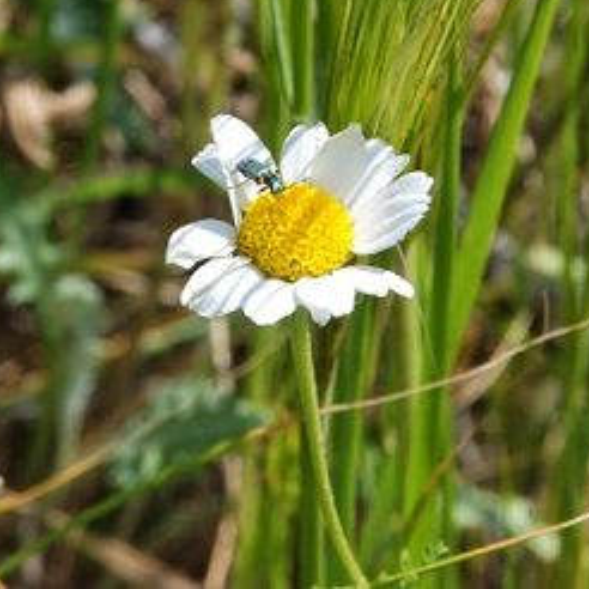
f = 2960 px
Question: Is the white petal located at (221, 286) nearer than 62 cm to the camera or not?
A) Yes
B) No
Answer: A

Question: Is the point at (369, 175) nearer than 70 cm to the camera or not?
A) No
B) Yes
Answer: B

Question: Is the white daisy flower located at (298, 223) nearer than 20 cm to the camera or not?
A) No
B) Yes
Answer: A

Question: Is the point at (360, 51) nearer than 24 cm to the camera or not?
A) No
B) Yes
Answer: A

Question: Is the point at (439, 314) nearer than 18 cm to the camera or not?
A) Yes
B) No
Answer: B

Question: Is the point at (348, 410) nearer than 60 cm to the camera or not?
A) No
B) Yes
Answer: B

